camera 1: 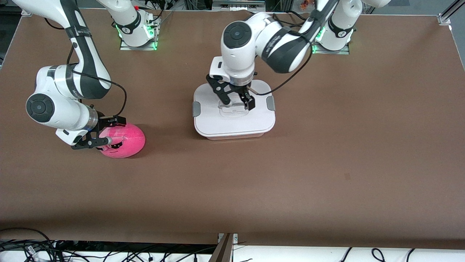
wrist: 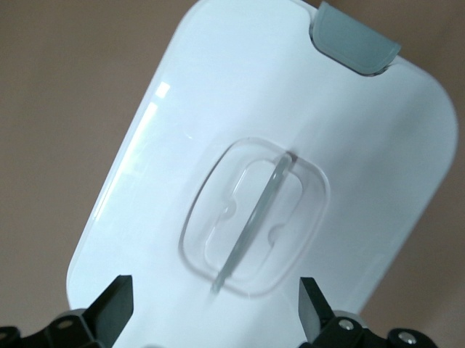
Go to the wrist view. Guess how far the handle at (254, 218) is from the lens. Roughly 23.3 cm.
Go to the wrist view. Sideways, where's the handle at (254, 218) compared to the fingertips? 2.7 cm to the right.
